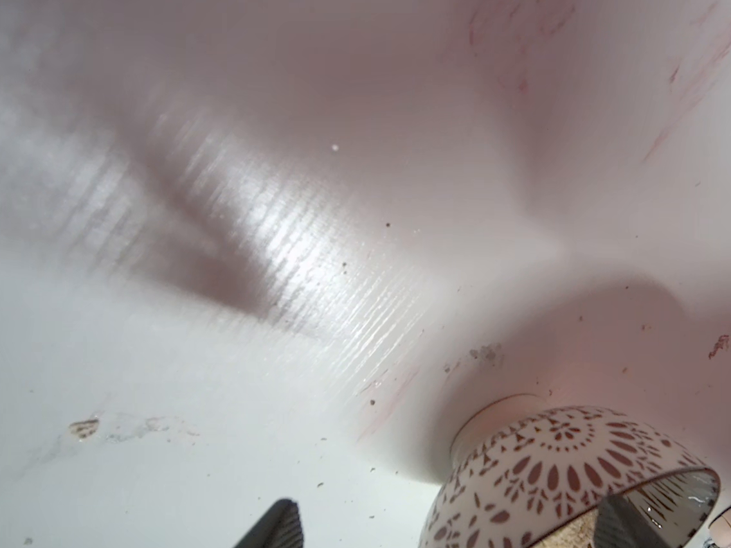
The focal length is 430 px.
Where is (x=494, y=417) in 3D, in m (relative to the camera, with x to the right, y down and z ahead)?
(0.052, 0.054, 0.166)

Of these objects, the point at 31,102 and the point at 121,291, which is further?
the point at 121,291

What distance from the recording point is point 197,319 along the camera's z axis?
0.387 feet

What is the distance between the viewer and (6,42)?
0.082 metres

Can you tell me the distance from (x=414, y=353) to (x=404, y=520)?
3.99 inches

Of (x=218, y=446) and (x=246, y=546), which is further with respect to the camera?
(x=218, y=446)

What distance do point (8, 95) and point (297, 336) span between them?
0.242ft

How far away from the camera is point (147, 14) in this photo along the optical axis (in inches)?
3.25

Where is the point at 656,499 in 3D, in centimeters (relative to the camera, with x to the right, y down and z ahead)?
(11.6, 8.5, 15.5)

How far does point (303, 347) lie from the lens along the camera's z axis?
13.0 cm

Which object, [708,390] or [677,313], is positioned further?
[708,390]

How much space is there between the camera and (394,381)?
0.481ft

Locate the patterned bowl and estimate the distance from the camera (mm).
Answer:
(530, 491), 116 mm

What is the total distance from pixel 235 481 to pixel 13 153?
0.356ft

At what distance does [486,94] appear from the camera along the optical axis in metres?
0.100

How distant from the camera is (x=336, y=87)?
0.094 metres

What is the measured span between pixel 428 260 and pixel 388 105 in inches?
1.68

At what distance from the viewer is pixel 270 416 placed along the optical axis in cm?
14.2
